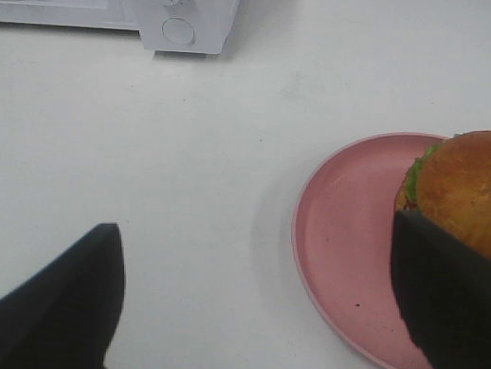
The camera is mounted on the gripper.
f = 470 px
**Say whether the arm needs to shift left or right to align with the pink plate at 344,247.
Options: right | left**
right

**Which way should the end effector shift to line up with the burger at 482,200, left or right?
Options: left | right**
right

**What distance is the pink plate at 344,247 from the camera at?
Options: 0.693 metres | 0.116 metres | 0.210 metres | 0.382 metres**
0.382 metres

